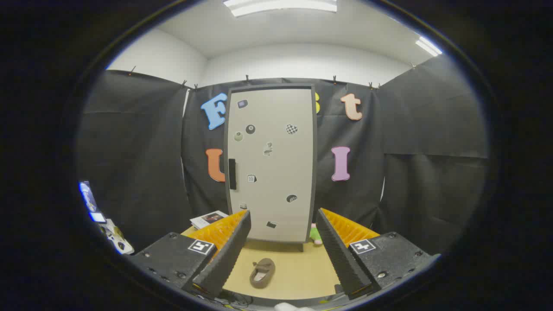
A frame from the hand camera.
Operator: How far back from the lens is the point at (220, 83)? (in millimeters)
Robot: 1144 mm
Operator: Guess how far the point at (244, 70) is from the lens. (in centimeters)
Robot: 113.2 cm
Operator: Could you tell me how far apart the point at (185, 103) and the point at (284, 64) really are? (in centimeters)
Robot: 109.6 cm
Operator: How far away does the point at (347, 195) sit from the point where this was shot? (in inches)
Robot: 42.3 in
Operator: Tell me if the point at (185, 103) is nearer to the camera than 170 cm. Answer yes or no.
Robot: Yes
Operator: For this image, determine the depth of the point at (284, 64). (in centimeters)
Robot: 109.8 cm
